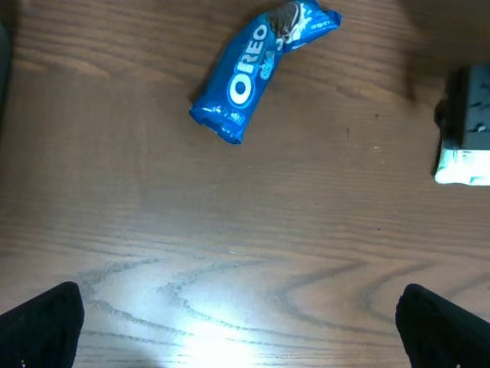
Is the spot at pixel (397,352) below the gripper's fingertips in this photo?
Yes.
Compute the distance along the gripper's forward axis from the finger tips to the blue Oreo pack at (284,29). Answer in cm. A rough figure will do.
The blue Oreo pack at (284,29) is 28 centimetres ahead.
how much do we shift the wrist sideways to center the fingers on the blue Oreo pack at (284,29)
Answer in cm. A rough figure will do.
Something like 4 centimetres to the right.
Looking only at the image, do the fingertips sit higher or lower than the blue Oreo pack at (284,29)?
The fingertips are lower in the image.
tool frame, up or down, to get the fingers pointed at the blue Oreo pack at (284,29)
In gripper coordinates, pointing straight at the blue Oreo pack at (284,29) requires the gripper to move up.
